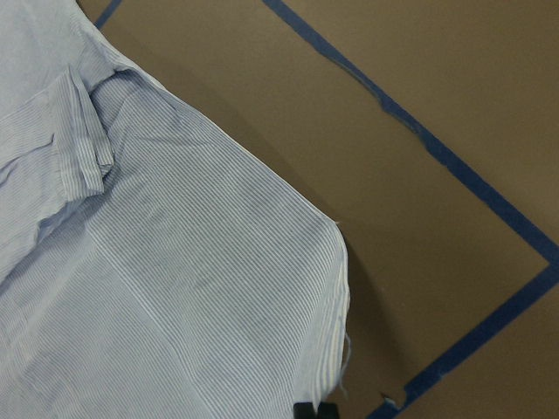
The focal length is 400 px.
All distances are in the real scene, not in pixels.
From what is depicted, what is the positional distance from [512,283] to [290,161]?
0.161 metres

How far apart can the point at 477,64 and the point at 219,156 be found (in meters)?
0.187

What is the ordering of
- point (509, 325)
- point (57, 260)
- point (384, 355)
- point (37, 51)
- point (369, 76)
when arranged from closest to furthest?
1. point (509, 325)
2. point (384, 355)
3. point (369, 76)
4. point (57, 260)
5. point (37, 51)

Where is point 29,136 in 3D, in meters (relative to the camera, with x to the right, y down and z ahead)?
(-0.239, -0.068, 0.384)

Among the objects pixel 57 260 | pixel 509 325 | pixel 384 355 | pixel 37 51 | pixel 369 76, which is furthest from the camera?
pixel 37 51

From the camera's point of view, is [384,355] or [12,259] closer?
[384,355]

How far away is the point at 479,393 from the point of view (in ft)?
0.775

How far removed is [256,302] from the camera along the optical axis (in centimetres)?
28.4

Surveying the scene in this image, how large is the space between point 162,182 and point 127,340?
128mm

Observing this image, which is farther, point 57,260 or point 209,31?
point 57,260

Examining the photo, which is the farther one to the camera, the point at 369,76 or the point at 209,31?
the point at 209,31

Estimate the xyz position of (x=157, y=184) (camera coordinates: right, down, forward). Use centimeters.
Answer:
(-9.9, -1.9, 32.6)

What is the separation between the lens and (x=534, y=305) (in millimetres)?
231

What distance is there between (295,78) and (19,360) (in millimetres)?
344

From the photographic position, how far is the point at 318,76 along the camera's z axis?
29.2cm

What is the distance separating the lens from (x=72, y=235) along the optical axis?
354 mm

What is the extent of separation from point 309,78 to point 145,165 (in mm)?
150

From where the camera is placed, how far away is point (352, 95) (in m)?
0.282

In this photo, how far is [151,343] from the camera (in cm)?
31.0

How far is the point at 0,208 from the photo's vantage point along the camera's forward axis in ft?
1.268

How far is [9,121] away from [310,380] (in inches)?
15.42

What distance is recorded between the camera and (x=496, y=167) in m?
0.246

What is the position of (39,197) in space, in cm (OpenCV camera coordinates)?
(-22.0, -1.0, 36.9)
